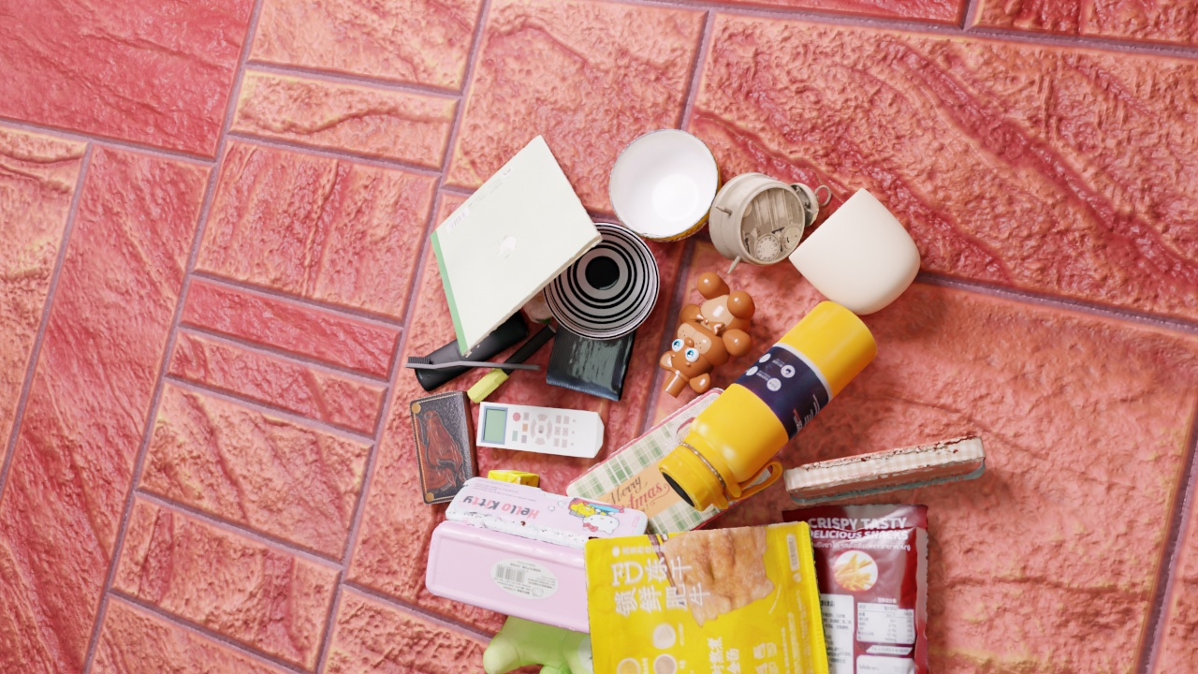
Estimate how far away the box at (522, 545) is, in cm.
83.9
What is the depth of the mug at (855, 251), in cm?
83.8
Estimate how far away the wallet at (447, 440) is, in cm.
99.2
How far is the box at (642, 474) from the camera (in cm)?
89.3
